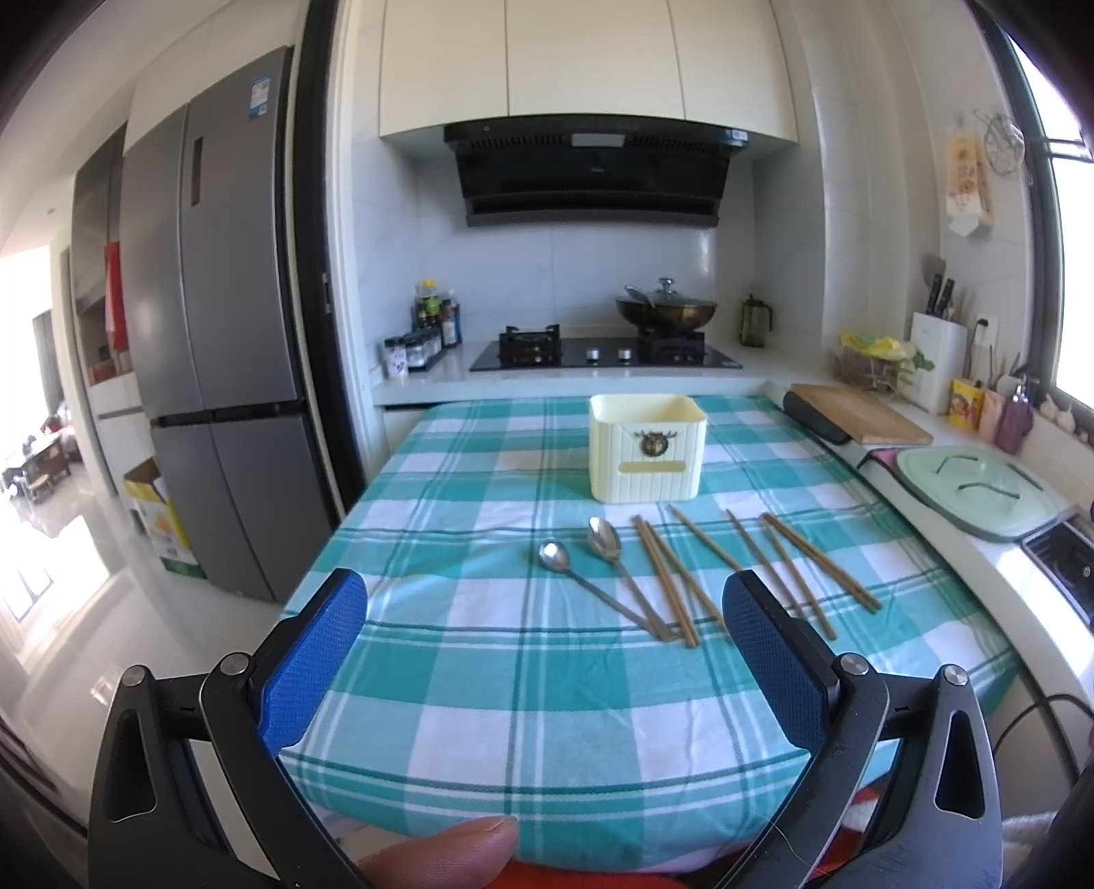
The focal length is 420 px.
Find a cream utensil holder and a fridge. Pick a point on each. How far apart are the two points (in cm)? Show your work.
Cream utensil holder: at (647, 442), depth ≈ 55.7 cm
Fridge: at (210, 464), depth ≈ 108.1 cm
Difference in the image plane ≈ 124.2 cm
Depth difference = 108.1 - 55.7 = 52.4 cm
Total distance = sqrt(difference in the image plane^2 + depth difference^2) = sqrt(124.2^2 + 52.4^2) = 134.8 cm
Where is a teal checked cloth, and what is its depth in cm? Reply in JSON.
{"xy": [491, 686], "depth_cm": 33.1}
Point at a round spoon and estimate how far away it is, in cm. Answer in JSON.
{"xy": [606, 544], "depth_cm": 49.5}
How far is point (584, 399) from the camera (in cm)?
99.6
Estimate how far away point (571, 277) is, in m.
1.437
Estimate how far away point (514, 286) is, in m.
1.455
